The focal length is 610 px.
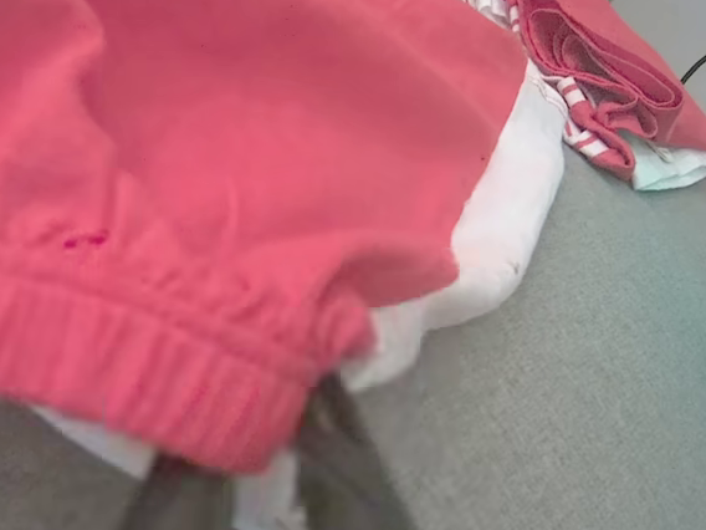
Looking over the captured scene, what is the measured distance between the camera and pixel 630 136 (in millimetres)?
356

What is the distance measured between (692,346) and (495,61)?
0.15 metres

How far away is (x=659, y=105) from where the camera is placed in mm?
335

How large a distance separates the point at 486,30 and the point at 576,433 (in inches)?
7.15

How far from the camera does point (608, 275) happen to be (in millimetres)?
271

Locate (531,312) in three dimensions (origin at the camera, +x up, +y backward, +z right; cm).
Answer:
(-1.7, -21.7, 6.0)

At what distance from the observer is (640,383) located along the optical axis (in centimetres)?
23.9

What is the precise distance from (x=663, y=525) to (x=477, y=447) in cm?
8.4

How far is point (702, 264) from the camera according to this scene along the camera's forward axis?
0.35 meters

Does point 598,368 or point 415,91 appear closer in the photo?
point 415,91

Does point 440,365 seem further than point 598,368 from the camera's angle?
No

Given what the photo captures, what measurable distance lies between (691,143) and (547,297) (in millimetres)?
242

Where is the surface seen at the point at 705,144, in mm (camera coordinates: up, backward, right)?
(76, -425, 223)

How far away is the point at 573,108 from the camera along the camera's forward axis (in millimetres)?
345

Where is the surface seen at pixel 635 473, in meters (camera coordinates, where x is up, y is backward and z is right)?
(-0.068, -0.208, 0.091)

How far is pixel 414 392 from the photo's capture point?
6.39 inches

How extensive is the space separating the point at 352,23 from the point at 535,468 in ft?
0.42

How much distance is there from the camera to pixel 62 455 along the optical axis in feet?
0.33

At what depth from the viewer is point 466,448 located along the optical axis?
163 mm

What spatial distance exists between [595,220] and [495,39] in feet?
0.31
